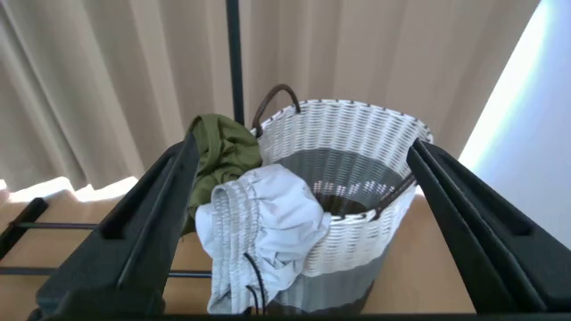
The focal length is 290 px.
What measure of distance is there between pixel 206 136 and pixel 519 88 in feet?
2.705

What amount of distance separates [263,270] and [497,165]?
81.2cm

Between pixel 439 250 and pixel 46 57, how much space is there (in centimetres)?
119.7

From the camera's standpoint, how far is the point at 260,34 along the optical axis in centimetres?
77.8

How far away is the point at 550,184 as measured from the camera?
70.5cm

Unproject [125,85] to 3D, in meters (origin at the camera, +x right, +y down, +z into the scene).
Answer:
(-0.439, -0.210, 0.801)

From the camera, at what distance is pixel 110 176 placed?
3.193ft

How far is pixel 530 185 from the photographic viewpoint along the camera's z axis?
0.755m

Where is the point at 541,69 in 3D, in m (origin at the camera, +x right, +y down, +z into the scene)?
(0.635, -0.227, 0.711)

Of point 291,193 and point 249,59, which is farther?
point 249,59

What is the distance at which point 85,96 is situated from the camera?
806mm

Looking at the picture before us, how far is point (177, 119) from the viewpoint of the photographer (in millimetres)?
897

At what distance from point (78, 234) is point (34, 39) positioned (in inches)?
21.11

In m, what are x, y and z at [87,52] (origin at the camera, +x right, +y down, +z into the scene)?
(-0.501, -0.278, 0.735)

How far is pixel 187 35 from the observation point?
0.752 m

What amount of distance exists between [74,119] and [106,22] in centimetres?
31.1

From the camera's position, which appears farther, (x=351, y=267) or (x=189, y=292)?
(x=189, y=292)

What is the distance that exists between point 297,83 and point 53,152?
0.785 meters

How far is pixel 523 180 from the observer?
2.540 ft

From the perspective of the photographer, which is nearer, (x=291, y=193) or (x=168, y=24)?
(x=291, y=193)

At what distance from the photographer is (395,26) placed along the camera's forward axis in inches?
29.23
